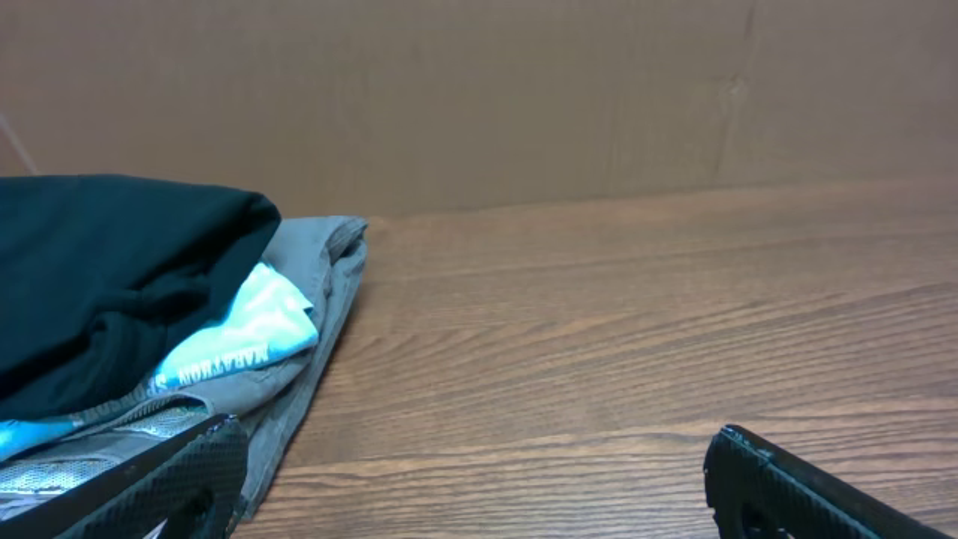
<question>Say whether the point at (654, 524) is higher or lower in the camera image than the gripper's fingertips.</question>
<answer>lower</answer>
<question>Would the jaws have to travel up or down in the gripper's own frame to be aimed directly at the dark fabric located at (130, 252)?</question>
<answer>down</answer>
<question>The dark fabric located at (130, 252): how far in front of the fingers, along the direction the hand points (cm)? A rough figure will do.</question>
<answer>19cm</answer>
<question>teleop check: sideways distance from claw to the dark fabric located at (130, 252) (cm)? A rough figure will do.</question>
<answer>21cm to the left</answer>
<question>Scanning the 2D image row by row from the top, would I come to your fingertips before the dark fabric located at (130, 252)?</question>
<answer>no</answer>
